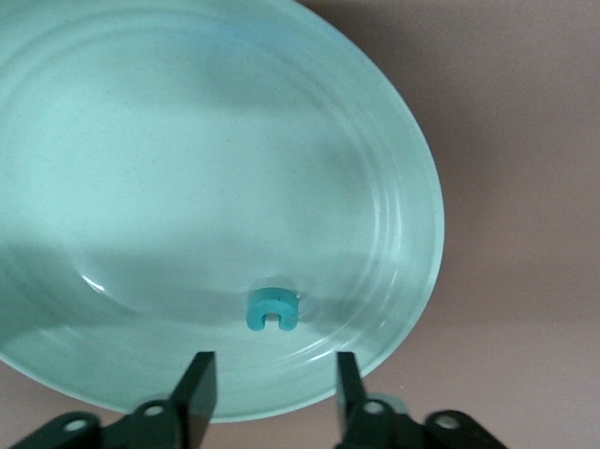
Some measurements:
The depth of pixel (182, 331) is 7.7 in.
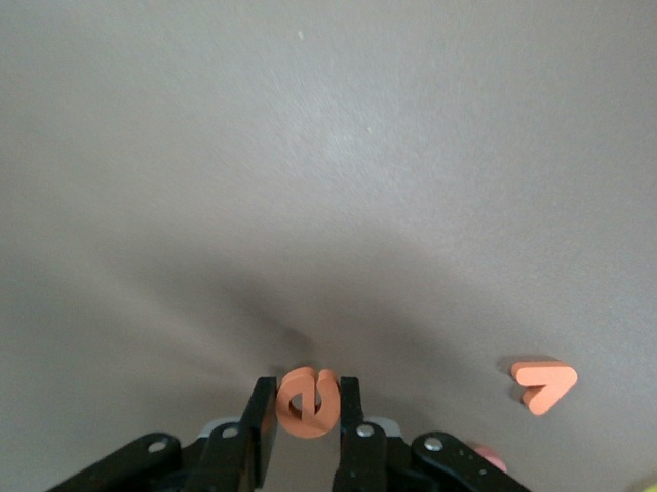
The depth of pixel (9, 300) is 7.1 in.
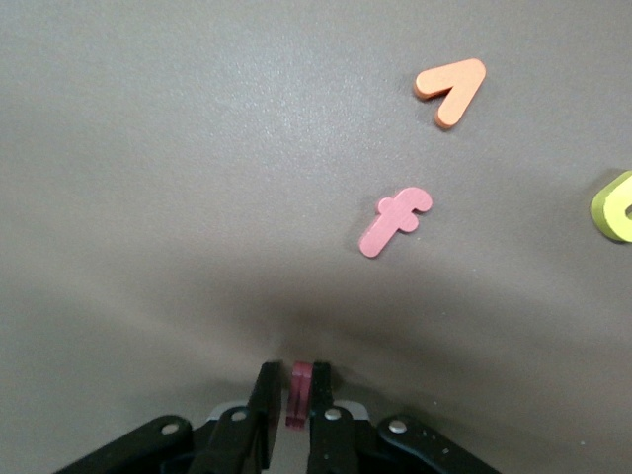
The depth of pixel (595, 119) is 5.8 in.
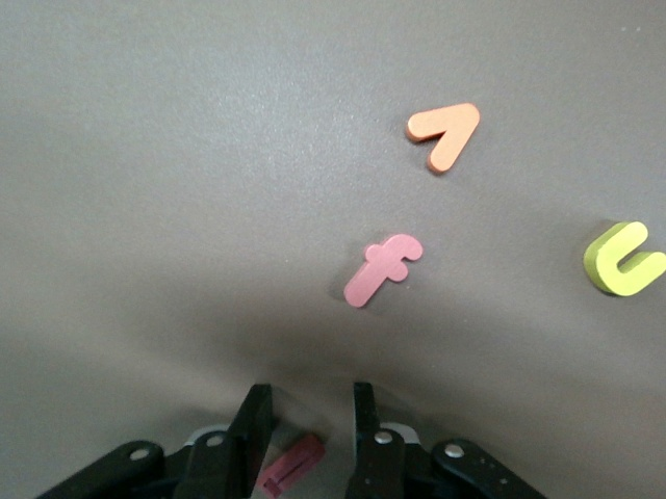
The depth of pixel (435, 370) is 6.1 in.
